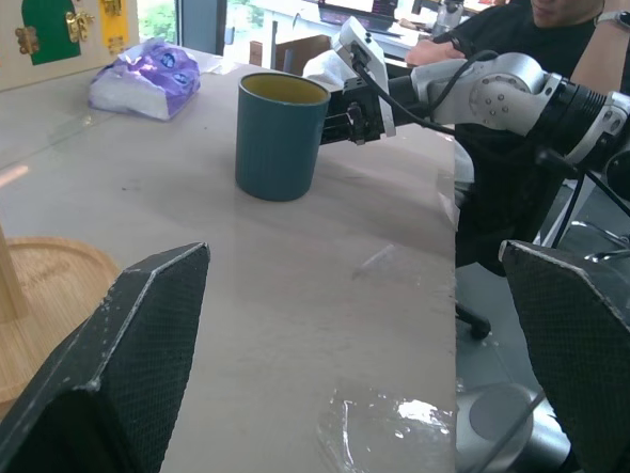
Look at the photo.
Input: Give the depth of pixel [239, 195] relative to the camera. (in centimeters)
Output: 39.3 cm
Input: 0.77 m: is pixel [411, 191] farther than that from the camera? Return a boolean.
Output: false
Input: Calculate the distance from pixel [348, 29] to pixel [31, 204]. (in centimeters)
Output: 30.1 cm
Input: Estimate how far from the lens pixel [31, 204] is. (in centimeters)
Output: 33.4 cm
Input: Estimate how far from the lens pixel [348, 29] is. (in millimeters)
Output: 367 mm
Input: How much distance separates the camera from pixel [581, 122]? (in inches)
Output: 13.5 in
